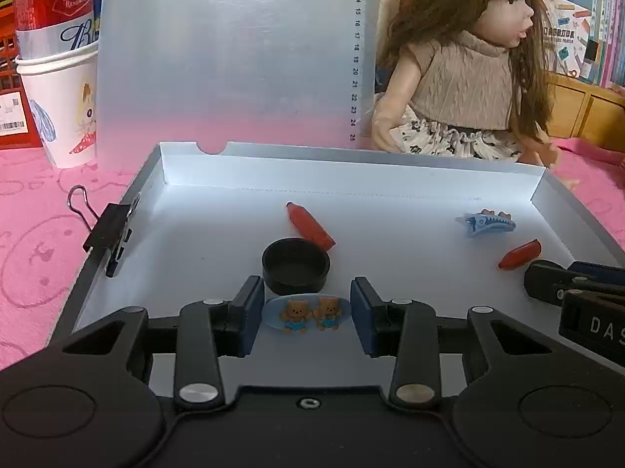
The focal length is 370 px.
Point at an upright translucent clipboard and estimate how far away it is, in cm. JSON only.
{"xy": [233, 34], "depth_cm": 26.1}
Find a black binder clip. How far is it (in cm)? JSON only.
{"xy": [109, 227], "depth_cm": 15.7}
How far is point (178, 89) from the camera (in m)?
0.264
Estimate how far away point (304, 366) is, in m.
0.145
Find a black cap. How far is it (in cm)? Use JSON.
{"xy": [295, 265], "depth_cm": 18.2}
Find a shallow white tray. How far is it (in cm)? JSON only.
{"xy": [361, 187], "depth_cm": 24.9}
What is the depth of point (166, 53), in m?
0.255
